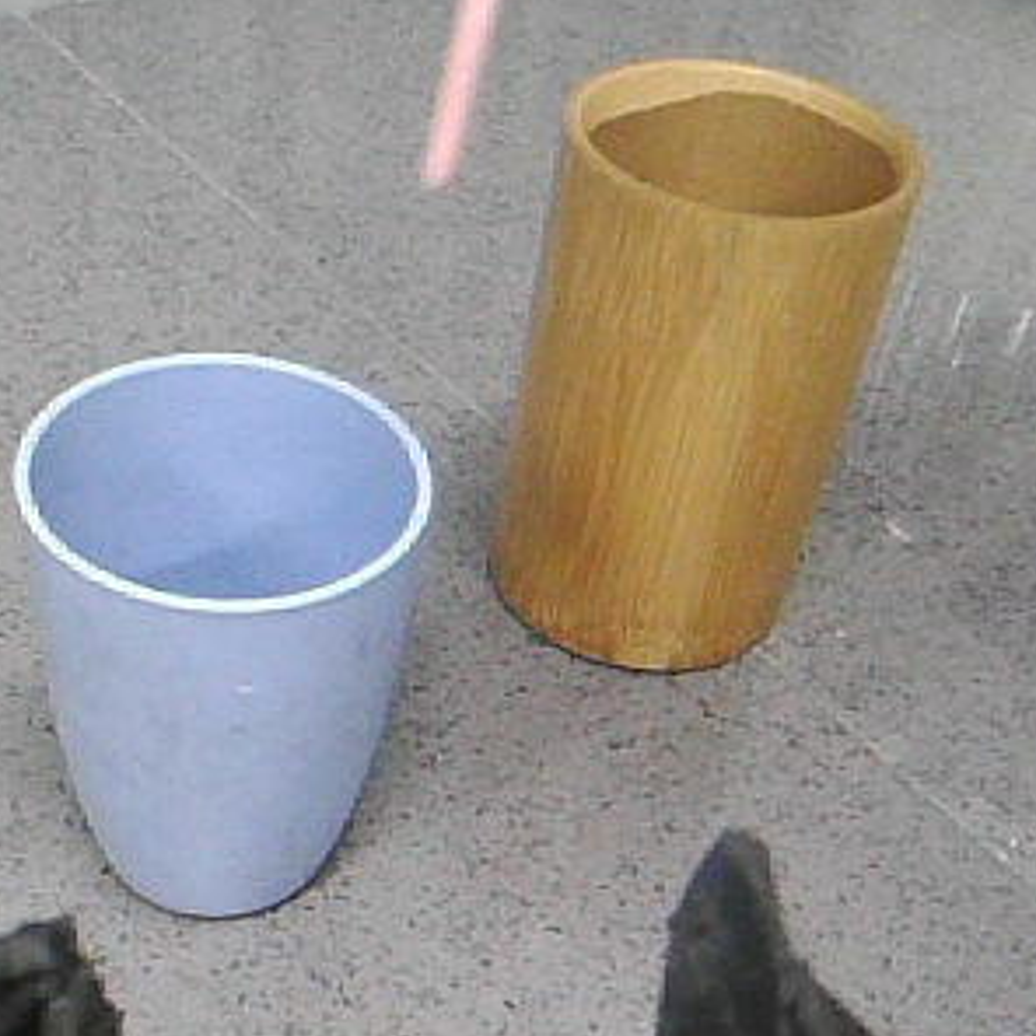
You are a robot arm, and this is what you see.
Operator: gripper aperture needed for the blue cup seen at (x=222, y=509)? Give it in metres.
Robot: approximately 0.067 m
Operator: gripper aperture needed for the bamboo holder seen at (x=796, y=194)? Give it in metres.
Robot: approximately 0.076 m
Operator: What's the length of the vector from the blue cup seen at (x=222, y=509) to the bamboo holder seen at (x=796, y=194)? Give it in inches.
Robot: approximately 6.6 in
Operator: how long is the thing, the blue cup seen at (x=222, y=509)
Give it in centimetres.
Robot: approximately 11.8 cm
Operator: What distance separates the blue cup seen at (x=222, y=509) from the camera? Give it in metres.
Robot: approximately 0.370 m
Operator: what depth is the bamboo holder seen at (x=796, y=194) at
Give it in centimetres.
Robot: approximately 42.4 cm
